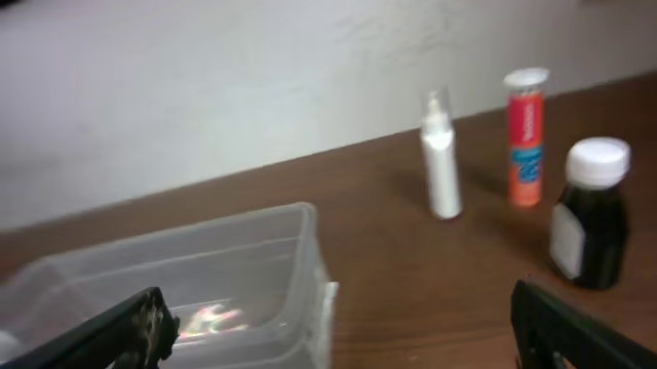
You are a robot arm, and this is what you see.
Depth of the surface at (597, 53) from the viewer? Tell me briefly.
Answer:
20.4 inches from the camera.
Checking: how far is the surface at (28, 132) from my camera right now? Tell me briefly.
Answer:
About 25.5 inches.
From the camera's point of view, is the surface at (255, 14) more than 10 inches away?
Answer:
yes
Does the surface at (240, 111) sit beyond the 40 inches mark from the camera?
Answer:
no
